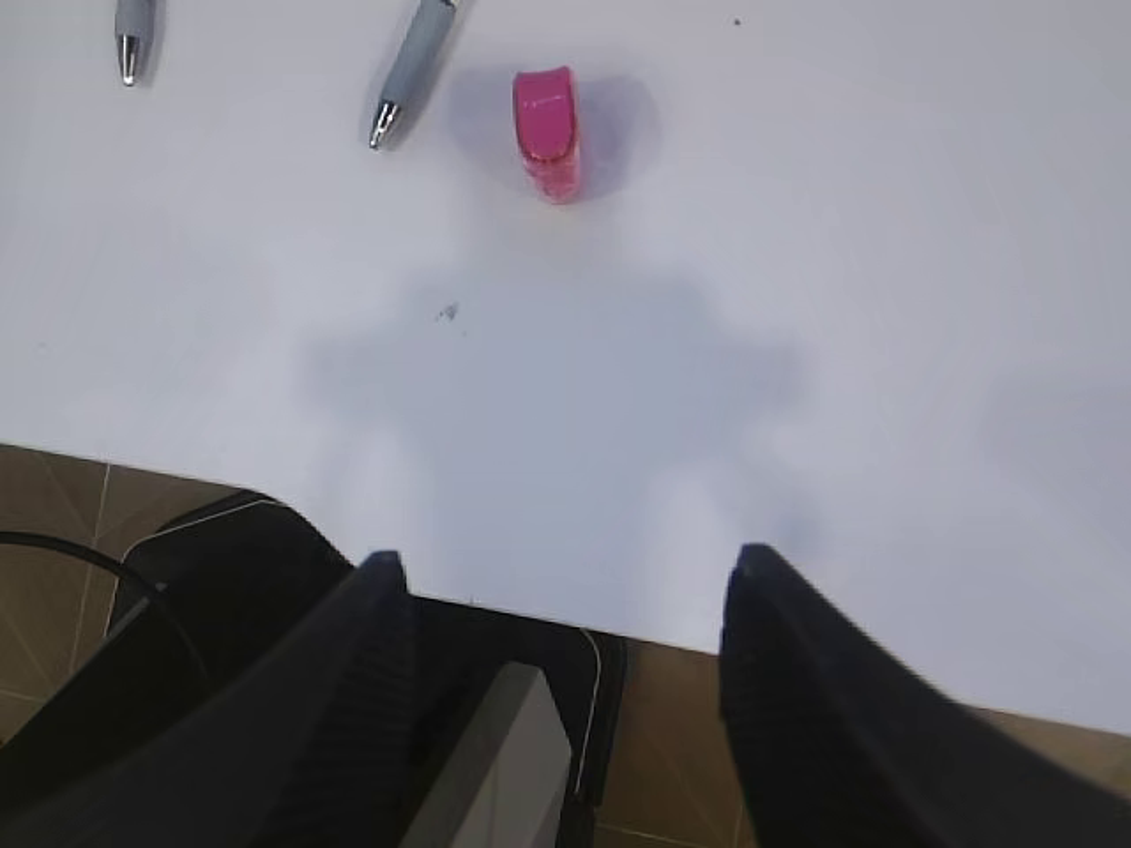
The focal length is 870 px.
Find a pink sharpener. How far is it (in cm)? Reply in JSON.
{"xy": [548, 128], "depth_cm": 26.3}
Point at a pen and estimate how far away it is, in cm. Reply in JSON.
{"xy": [398, 96], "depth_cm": 29.7}
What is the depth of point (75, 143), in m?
0.317
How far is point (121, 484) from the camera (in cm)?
108.5
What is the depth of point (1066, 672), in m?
0.274
